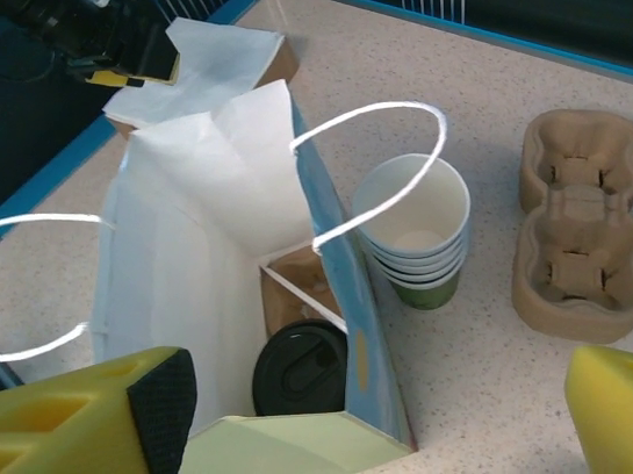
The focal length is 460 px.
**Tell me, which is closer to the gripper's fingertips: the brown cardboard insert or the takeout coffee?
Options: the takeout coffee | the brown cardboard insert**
the takeout coffee

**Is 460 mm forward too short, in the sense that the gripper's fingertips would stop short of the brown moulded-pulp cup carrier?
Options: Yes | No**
No

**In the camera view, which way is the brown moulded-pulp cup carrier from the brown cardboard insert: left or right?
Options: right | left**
right

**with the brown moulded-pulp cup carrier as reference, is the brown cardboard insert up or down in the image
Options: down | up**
down

